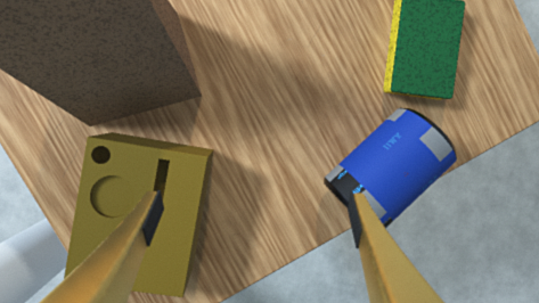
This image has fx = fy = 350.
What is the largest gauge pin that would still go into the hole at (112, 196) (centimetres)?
3.7 centimetres

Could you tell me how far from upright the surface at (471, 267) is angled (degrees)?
90°

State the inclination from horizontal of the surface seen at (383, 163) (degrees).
33°

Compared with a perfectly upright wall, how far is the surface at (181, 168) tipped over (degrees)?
90°

